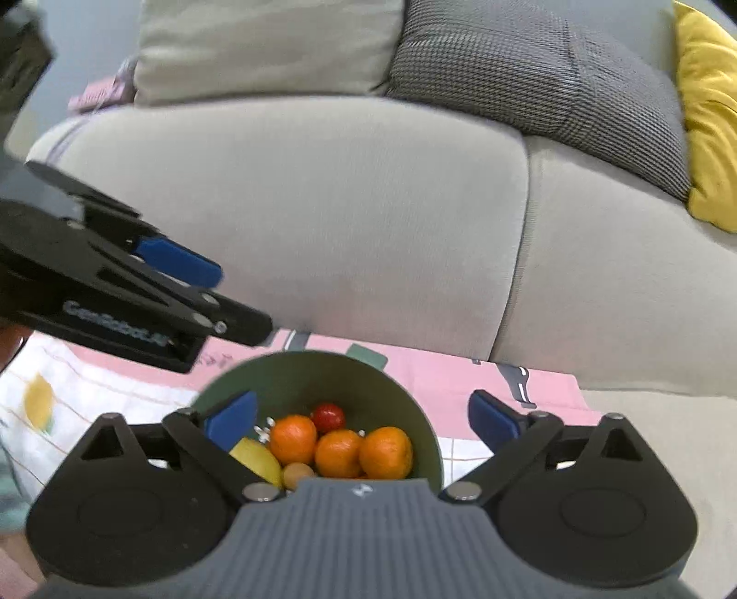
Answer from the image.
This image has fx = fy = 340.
**Question:** What is the depth value of the yellow lemon seen at (258, 458)?
**Answer:** 22.4 centimetres

**Question:** If you stretched a string from the surface at (143, 143) straight to the round green bowl seen at (322, 373), how long would it be?
**Answer:** 39.6 centimetres

**Question:** Compared with the small red fruit seen at (328, 416), is the pink mat seen at (441, 373) closer to the camera? Write 1 for yes and 0 for no.
**Answer:** 0

**Question:** nearer the camera? the round green bowl seen at (322, 373) or the surface at (432, 44)
**Answer:** the round green bowl seen at (322, 373)

**Question:** How far is it from the surface at (352, 424) over to the pink mat seen at (441, 373)?
**Answer:** 12.4 centimetres

